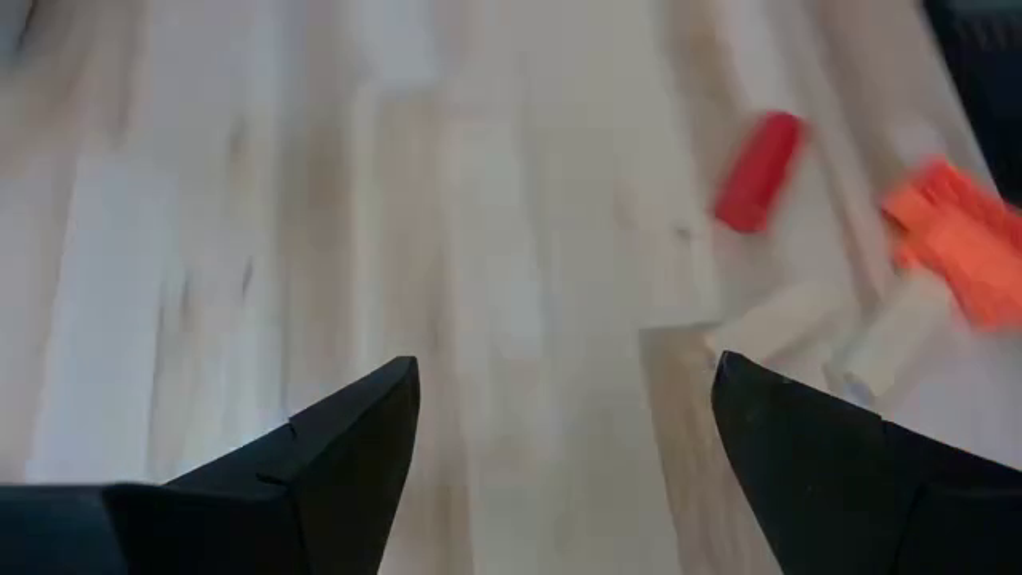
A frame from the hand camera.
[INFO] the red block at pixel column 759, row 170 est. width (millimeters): 26
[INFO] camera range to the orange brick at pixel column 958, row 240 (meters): 0.26
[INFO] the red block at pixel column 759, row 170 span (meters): 0.07
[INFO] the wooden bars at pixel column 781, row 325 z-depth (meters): 0.26
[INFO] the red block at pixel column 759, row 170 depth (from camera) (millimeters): 257
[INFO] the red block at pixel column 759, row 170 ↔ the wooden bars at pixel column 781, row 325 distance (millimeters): 79
